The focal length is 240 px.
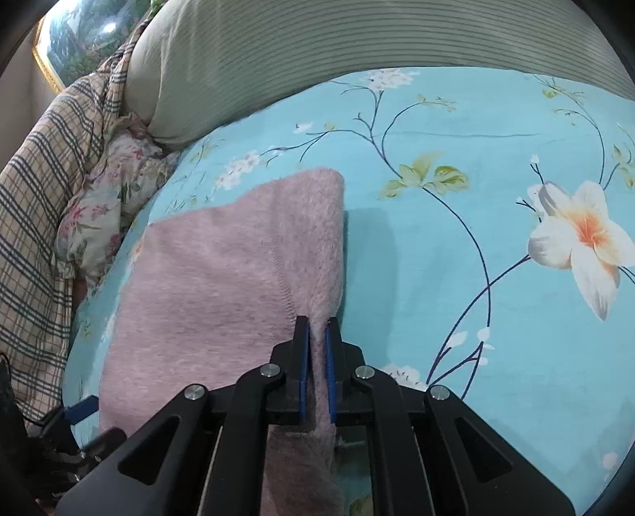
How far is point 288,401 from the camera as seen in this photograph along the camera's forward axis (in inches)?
2.64

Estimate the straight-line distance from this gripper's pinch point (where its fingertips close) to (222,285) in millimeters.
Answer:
62

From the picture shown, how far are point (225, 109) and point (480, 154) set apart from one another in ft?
1.41

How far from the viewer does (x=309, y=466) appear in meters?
0.08

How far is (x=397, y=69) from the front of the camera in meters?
0.24

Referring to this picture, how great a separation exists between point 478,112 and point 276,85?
1.013 ft

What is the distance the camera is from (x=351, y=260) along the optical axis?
16.3 cm

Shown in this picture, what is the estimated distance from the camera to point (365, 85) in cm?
25.0

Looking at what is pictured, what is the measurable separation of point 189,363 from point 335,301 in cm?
8.7

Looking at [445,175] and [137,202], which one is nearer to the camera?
[445,175]

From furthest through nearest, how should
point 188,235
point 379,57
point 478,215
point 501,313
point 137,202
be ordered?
point 137,202
point 379,57
point 188,235
point 478,215
point 501,313

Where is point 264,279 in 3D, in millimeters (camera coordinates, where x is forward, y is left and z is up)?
(132, 28, -9)

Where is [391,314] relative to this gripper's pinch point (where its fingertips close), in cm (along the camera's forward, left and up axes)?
(0.3, -4.2, 0.6)

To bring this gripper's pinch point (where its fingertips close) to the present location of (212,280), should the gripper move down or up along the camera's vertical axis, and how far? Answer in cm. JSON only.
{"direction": "up", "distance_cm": 2.5}

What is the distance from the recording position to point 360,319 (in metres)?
0.14

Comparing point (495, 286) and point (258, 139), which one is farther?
point (258, 139)

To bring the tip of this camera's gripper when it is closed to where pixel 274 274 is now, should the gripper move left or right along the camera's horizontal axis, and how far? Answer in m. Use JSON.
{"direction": "left", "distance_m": 0.024}

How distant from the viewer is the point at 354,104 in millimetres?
244

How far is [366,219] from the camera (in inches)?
6.91

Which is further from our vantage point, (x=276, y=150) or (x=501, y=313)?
(x=276, y=150)

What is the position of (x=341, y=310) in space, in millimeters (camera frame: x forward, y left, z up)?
(147, -16, -29)

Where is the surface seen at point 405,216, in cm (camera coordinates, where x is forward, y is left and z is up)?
(16.4, -6.4, 3.3)

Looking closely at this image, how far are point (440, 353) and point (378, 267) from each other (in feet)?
0.22

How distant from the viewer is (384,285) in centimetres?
14.4

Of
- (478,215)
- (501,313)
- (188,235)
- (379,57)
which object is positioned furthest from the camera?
(379,57)

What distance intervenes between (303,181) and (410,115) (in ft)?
0.50

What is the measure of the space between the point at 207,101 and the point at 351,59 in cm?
28.2
